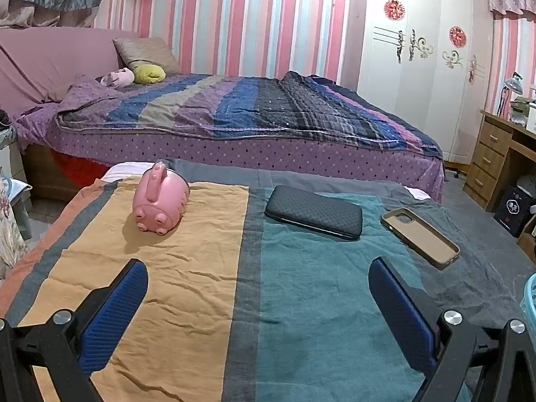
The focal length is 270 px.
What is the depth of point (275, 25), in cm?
240.5
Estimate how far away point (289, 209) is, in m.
0.41
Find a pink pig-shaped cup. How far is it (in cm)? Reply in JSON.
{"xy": [160, 198], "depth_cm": 33.2}
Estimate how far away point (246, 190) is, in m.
0.46
